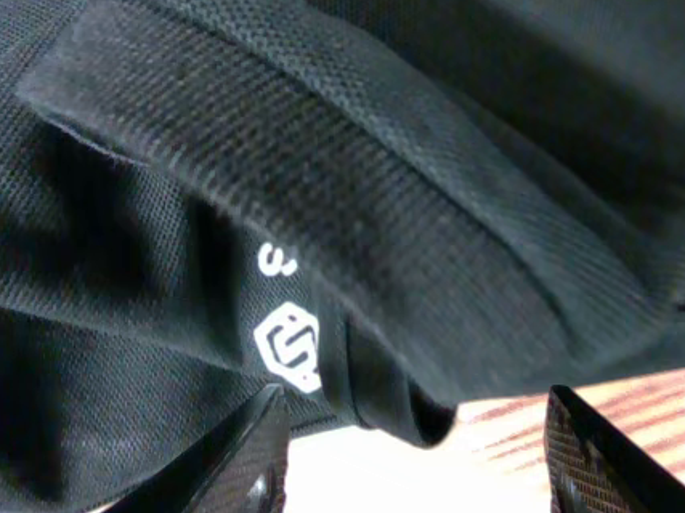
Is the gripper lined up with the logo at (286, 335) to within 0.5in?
no
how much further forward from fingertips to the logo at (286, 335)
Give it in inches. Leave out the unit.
0.5
